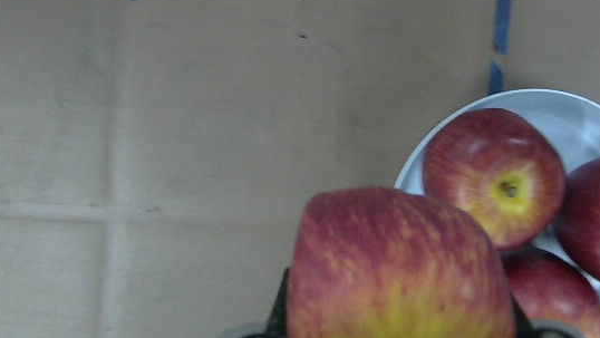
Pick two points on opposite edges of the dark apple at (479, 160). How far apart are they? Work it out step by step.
Physical size ≈ 7.3 cm
Opposite edges: (439, 130), (553, 216)
Apparent size = √((553 - 439)² + (216 - 130)²) = 143 px
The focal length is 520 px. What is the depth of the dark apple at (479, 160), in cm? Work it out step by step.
Depth = focal length × physical size / apparent size = 520 × 7.3 / 143 = 26.5 cm
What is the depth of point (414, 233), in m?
0.12
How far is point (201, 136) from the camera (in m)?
0.32
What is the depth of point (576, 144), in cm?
33.7
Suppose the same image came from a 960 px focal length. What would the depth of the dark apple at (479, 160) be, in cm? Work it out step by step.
Depth = focal length × physical size / apparent size = 960 × 7.3 / 143 = 49.0 cm
